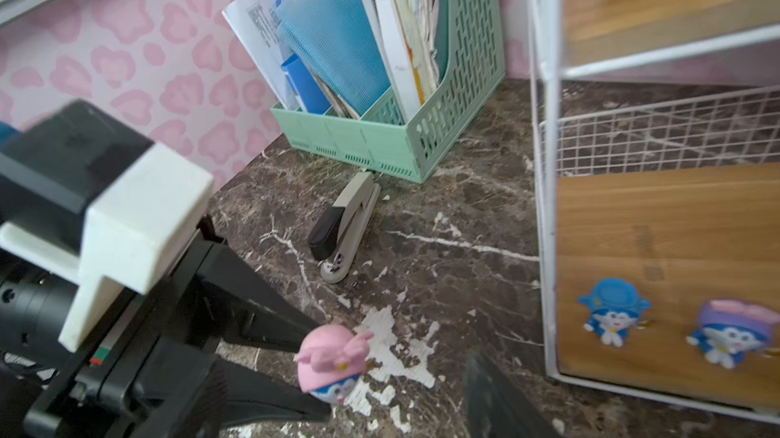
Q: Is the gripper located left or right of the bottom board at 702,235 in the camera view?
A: left
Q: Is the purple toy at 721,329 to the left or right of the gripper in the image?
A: right
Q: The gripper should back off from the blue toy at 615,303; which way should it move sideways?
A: left
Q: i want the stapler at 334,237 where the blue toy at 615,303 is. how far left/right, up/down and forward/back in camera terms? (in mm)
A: 191 millimetres to the right / 18 millimetres down / 163 millimetres back
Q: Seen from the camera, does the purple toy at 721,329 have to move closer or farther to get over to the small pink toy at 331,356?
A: closer
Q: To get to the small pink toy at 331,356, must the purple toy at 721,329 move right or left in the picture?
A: left
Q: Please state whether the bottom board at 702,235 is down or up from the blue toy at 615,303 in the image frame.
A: up
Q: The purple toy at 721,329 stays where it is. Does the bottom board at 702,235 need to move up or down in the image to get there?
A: down
